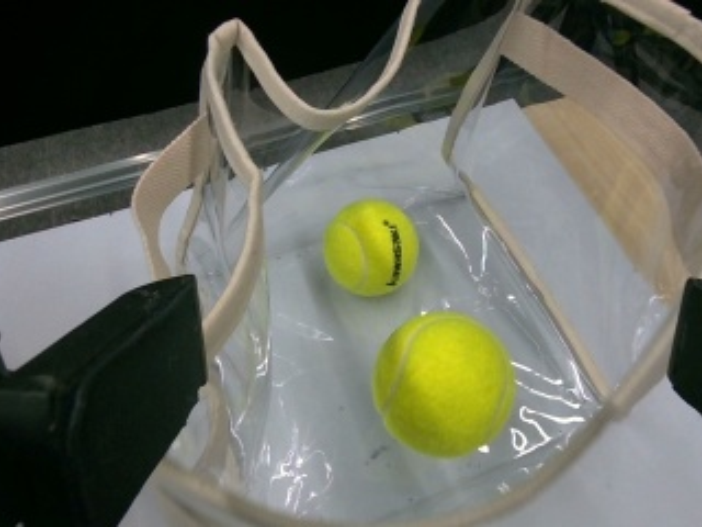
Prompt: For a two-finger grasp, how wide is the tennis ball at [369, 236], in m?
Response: approx. 0.062 m

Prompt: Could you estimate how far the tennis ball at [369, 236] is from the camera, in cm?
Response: approx. 31.0 cm

